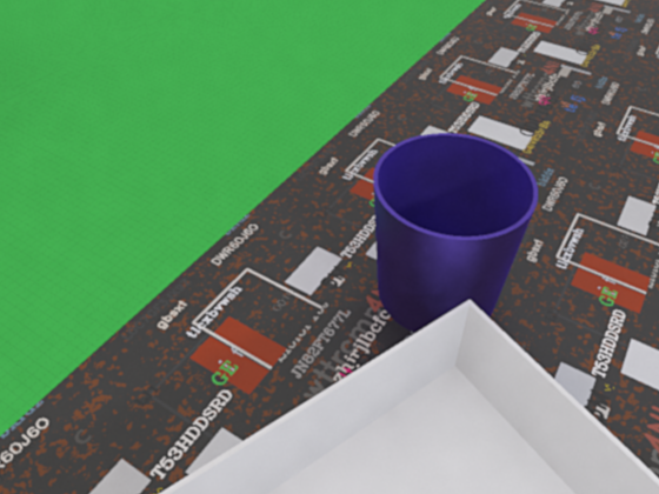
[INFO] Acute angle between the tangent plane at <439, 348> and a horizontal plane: 90 degrees
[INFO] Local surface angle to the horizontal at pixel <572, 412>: 89 degrees
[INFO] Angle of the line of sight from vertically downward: 43 degrees
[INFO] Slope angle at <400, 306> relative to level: 86 degrees
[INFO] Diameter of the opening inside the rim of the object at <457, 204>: 10cm
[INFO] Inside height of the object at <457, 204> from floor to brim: 10cm
